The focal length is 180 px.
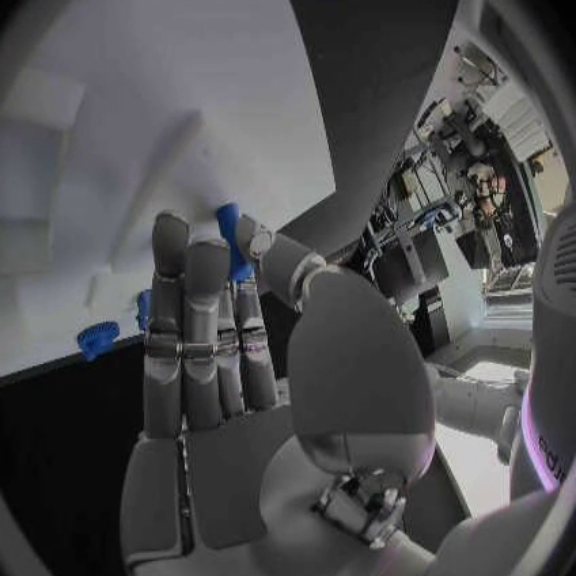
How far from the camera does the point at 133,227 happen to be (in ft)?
0.27

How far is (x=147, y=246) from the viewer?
0.342 ft

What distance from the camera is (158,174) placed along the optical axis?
0.07 meters

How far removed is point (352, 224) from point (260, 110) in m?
0.35

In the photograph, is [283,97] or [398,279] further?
[398,279]

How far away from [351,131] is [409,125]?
76 mm

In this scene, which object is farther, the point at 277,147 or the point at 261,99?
the point at 277,147

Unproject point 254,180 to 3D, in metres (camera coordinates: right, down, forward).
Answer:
(-0.022, -0.060, 0.117)

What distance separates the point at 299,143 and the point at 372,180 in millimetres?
157

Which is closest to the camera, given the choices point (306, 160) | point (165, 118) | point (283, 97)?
point (165, 118)

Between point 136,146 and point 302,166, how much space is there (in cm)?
11.2

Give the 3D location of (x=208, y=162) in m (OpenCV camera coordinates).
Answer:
(-0.041, -0.054, 0.083)

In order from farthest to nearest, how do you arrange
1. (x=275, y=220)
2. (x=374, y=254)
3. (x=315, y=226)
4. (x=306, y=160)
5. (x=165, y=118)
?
(x=374, y=254) > (x=315, y=226) > (x=275, y=220) > (x=306, y=160) > (x=165, y=118)

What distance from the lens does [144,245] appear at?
0.10m

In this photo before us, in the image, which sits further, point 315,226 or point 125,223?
point 315,226

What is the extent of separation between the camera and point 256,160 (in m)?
0.10

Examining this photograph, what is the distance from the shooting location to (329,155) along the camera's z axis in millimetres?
135

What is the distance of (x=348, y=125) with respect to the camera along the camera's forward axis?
0.11 meters

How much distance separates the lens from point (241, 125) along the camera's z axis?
76 mm

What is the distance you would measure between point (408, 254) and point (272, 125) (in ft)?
3.90

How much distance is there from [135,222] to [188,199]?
34 mm

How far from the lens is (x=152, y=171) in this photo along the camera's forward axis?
6.6 cm

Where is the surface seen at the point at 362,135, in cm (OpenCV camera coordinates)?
(6.2, -10.2, 12.6)
